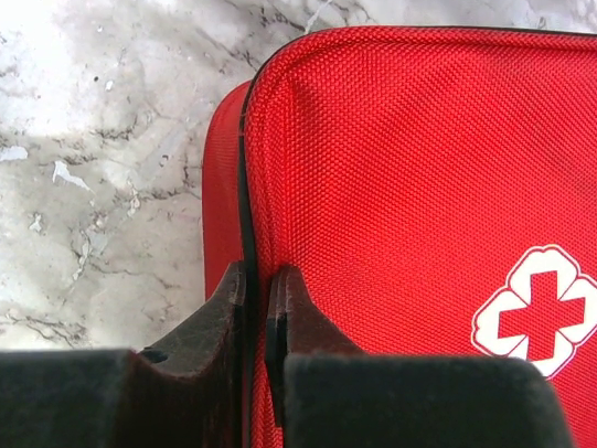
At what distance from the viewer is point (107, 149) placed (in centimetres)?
19.5

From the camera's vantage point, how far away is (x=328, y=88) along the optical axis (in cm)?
13.8

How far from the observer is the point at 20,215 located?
0.19 metres

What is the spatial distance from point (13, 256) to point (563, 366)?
0.814 feet

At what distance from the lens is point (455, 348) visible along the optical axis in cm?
17.3

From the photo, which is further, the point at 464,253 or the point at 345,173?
the point at 464,253

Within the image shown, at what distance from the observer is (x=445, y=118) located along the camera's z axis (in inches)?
6.04

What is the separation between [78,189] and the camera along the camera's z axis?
19.4cm

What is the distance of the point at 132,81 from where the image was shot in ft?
0.63

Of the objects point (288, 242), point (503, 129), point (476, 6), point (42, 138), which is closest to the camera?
point (288, 242)

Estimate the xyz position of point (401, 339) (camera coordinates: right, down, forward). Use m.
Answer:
(0.038, 0.043, 0.164)

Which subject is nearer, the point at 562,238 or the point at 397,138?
the point at 397,138

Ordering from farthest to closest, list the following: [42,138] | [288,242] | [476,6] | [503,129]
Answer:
1. [476,6]
2. [42,138]
3. [503,129]
4. [288,242]

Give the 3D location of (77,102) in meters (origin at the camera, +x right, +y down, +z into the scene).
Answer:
(-0.097, -0.054, 0.186)

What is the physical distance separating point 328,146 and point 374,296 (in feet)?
0.19

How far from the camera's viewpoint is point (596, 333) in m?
0.19

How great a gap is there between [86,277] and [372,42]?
0.536 feet

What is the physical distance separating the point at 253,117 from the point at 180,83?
89 mm

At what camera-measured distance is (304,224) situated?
0.468 ft

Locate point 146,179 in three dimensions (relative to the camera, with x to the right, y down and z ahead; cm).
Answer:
(-7.3, -2.1, 20.4)

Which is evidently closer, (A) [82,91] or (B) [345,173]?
(B) [345,173]

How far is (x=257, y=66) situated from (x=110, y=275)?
125mm

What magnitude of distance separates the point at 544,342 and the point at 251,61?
18.3 cm
